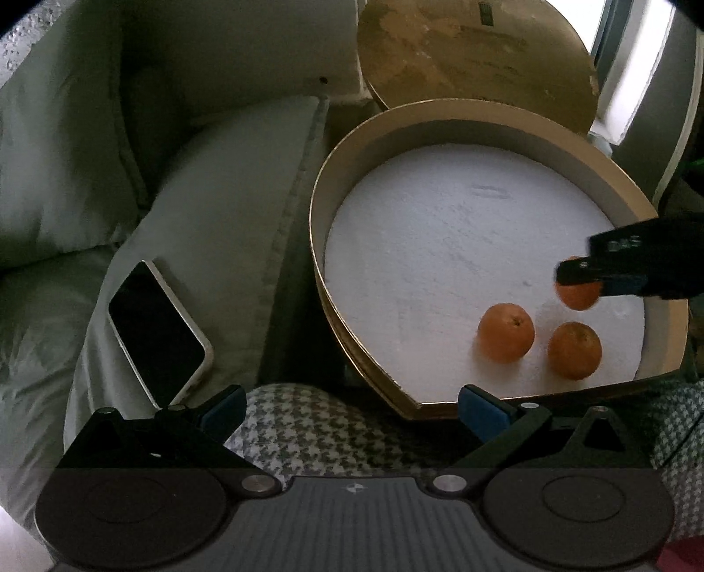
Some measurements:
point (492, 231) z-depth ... 29 centimeters
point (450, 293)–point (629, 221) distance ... 25 centimeters
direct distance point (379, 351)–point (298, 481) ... 19 centimeters
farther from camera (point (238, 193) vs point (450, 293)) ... point (238, 193)
